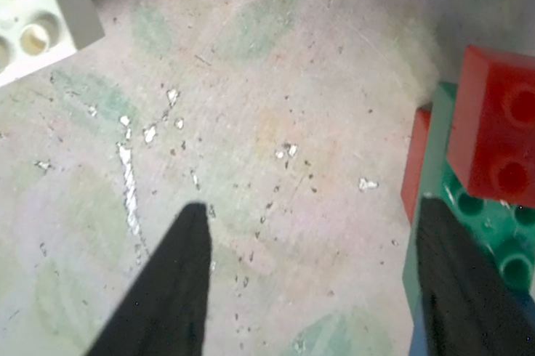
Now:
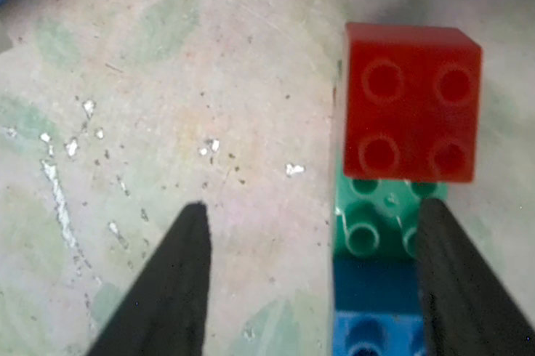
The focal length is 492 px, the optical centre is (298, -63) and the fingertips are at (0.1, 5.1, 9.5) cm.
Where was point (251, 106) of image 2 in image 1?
[333, 116]
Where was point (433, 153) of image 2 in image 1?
out of view
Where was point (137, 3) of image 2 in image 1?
[234, 0]
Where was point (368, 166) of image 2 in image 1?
[500, 187]
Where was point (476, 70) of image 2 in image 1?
out of view
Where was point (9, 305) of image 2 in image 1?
[62, 286]
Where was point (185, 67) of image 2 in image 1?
[274, 69]
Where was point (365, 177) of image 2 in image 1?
[491, 199]
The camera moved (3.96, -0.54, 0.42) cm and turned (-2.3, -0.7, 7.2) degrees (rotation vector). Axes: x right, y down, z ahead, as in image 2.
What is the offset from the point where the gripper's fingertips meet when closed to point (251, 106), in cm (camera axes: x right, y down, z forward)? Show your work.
In image 1: (333, 116)
Lens distortion: small
Corrected for the turn = (333, 116) rotated by (2.3, 0.7, -7.2) degrees = (359, 88)
Shift in x = 359 - 251 = 108 px
Pixels from centre = 359 - 298 = 61 px
Depth = (focal length × move right - pixels from centre × move ahead) / shift = (492 × 3.96 - 61 × 0.42) / 108 = (1948.32 - 25.62) / 108 = 1922.7 / 108 = 17.8 cm
Right of the camera ≈ -1.7 cm
Down from the camera ≈ 5.7 cm
Offset = (right, down, depth) - fingertips = (-1.7, 5.7, 17.8) - (0.1, 5.1, 9.5) = (-1.8, 0.6, 8.3) cm
Between the fingers? no
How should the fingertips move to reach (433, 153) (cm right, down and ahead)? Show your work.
In image 1: out of view, so can't triangulate
Depth by eye ≈ 11.4 cm
Right of the camera ≈ 3.1 cm
Down from the camera ≈ 4.7 cm
Offset = (right, down, depth) - fingertips = (3.1, 4.7, 11.4) - (0.1, 5.1, 9.5) = (3.0, -0.4, 1.9) cm
Between the fingers? no
